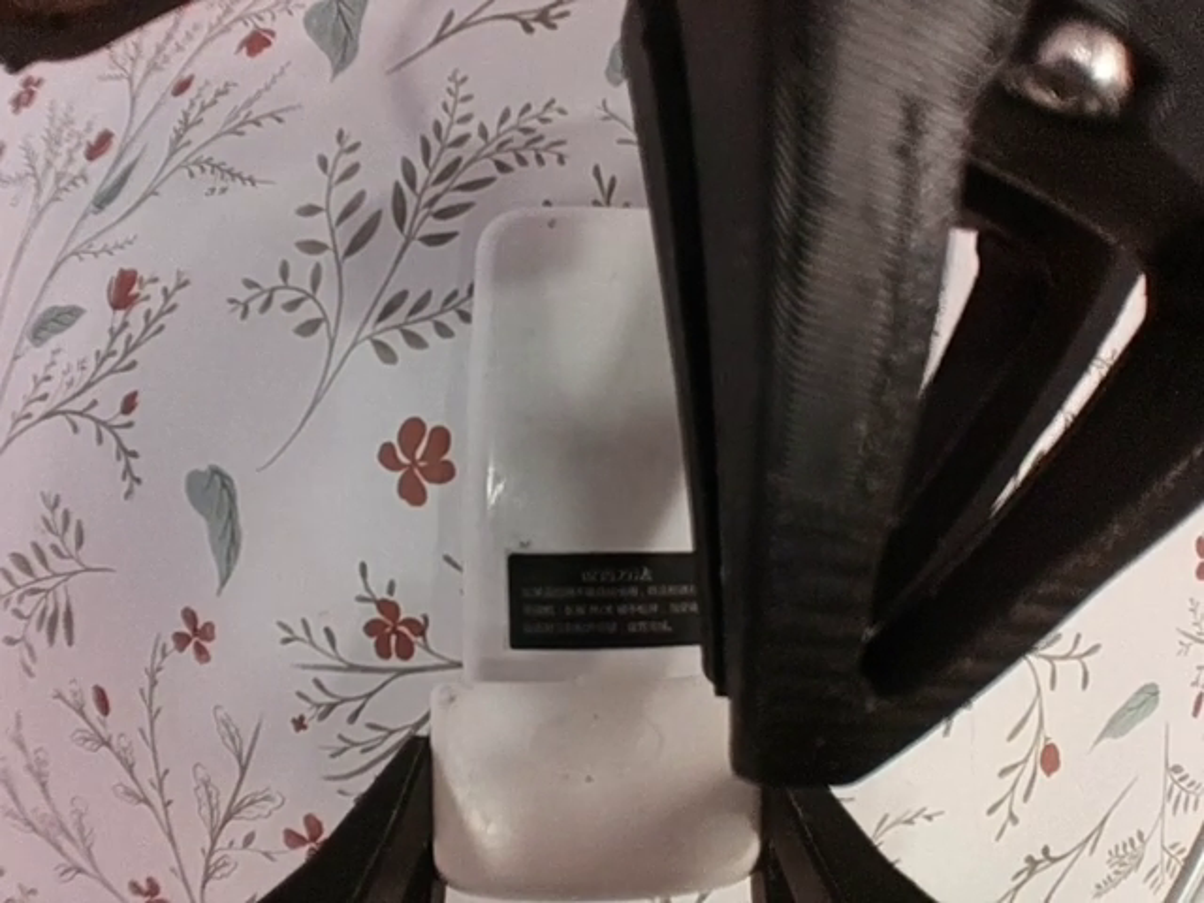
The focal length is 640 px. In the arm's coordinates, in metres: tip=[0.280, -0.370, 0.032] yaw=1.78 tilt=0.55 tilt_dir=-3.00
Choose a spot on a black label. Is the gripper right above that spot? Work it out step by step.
Black label: at (599, 601)
Spot straight below the gripper: (598, 774)
Offset right in the picture ≈ 0.001 m
Offset up in the picture ≈ 0.026 m
Picture right, in the arm's axes = (cos(yaw), sin(yaw)) = (cos(1.78), sin(1.78)) = (-0.208, 0.978)
Picture up, in the arm's axes = (-sin(yaw), cos(yaw)) = (-0.978, -0.208)
Move = offset right × picture right + offset up × picture up = 0.001 × (-0.208, 0.978) + 0.026 × (-0.978, -0.208) = (-0.026, -0.004) m
New position = tip + move = (0.280, -0.370) + (-0.026, -0.004) = (0.254, -0.374) m
Length of the move = √((-0.026)² + (-0.004)²) = 0.026 m
Lined up (within 0.02 m)? 0.026 ≥ 0.02, so no
